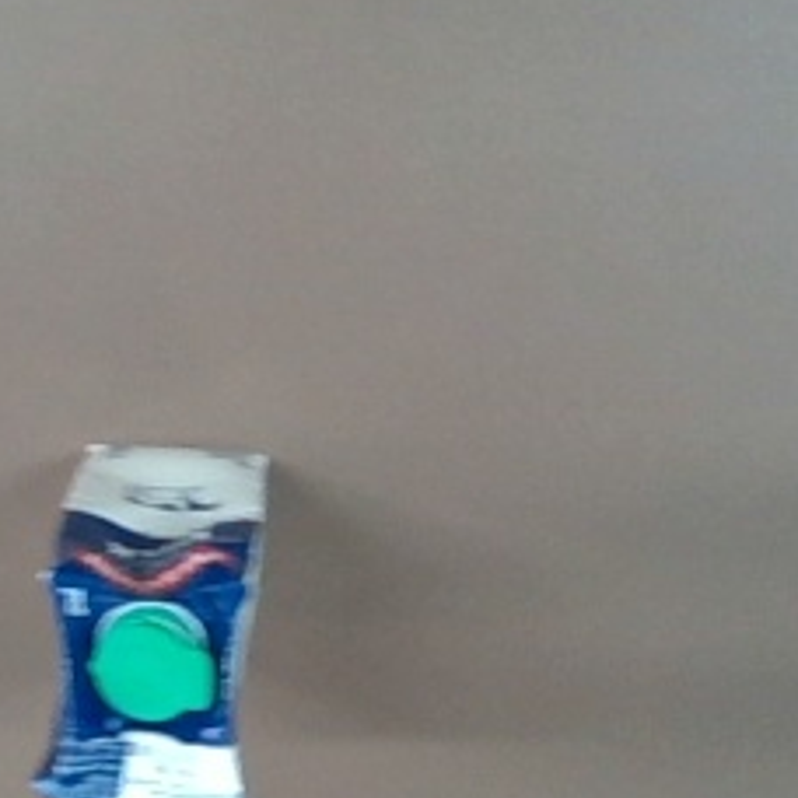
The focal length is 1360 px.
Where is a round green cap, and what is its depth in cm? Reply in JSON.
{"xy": [155, 670], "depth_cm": 41.5}
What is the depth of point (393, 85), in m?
0.542
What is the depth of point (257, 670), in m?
0.598
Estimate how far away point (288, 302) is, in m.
0.562
